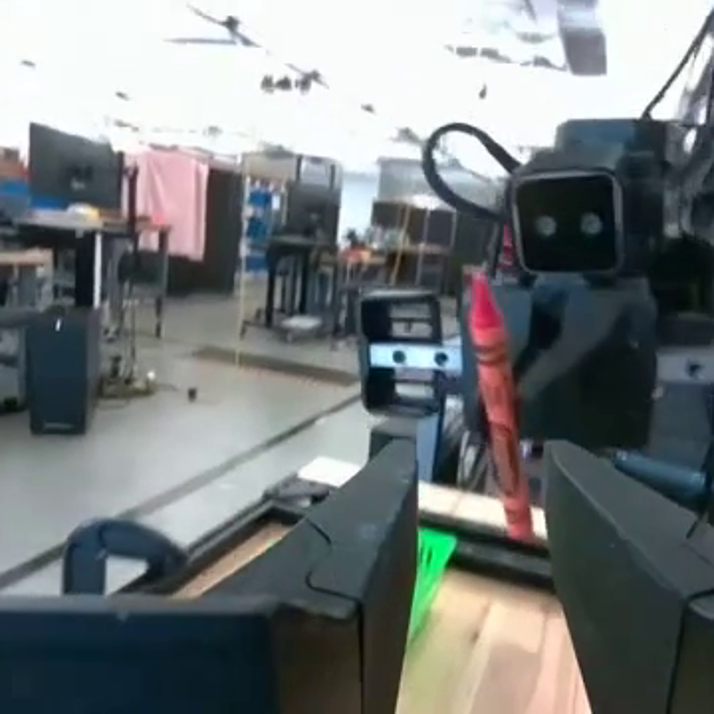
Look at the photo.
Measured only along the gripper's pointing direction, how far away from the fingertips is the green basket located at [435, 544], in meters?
Ignoring sideways offset, the green basket located at [435, 544] is ahead of the fingertips along the gripper's axis by 0.343 meters.
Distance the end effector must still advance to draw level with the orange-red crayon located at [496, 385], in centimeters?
The along-axis distance from the fingertips to the orange-red crayon located at [496, 385] works out to 7.0 centimeters.
